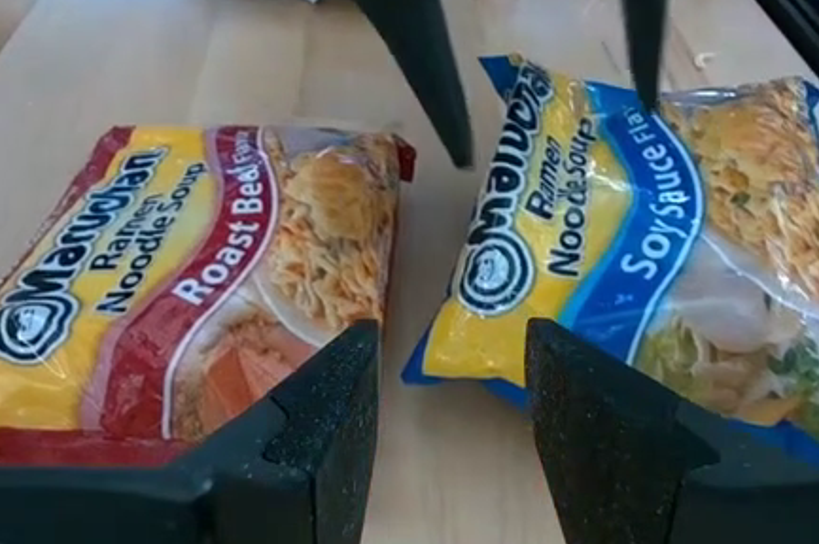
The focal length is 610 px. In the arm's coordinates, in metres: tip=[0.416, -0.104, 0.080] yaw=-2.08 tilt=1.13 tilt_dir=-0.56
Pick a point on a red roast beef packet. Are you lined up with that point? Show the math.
Red roast beef packet: pixel (171, 314)
Going straight down, the gripper lands at: (398, 517)
Offset right in the picture ≈ -0.064 m
Offset up in the picture ≈ 0.034 m
Picture right, in the arm's axes = (cos(yaw), sin(yaw)) = (cos(-2.08), sin(-2.08)) = (-0.487, -0.873)
Picture up, in the arm's axes = (-sin(yaw), cos(yaw)) = (0.873, -0.487)
Move = offset right × picture right + offset up × picture up = -0.064 × (-0.487, -0.873) + 0.034 × (0.873, -0.487) = (0.061, 0.039) m
Goal = tip + move = (0.416, -0.104) + (0.061, 0.039) = (0.477, -0.065) m
Distance to move = √(0.061² + 0.039²) = 0.072 m
Lined up (within 0.02 m)? 0.072 ≥ 0.02, so no
